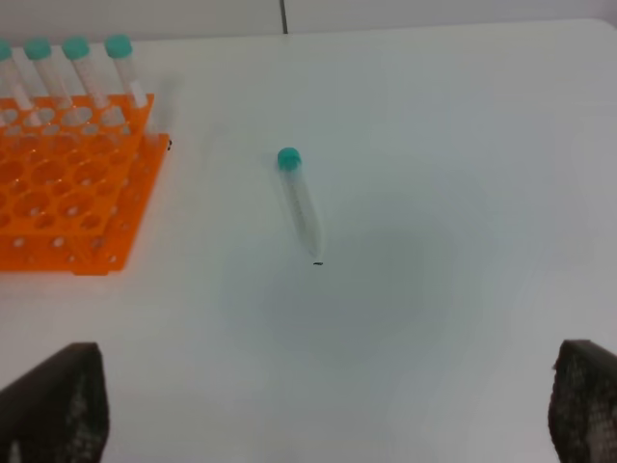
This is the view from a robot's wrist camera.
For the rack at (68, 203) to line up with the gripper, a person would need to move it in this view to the right.
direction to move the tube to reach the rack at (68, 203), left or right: left
